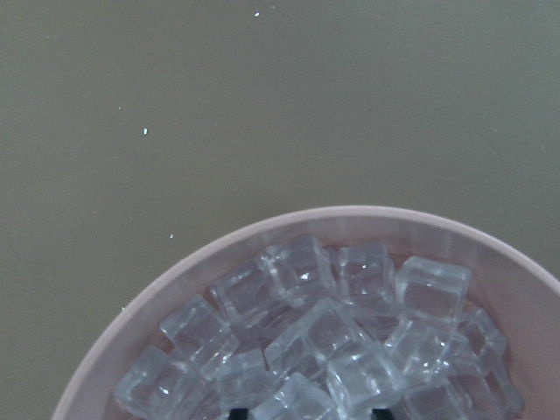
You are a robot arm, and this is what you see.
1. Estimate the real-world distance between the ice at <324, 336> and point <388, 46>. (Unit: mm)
approx. 173 mm
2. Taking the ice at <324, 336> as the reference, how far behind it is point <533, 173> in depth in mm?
approx. 74 mm
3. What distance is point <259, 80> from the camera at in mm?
approx. 234 mm
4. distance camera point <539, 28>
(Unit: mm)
approx. 247 mm
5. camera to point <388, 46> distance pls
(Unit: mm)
approx. 240 mm
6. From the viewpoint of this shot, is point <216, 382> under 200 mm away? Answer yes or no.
yes
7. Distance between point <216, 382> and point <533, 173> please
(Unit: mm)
approx. 209 mm
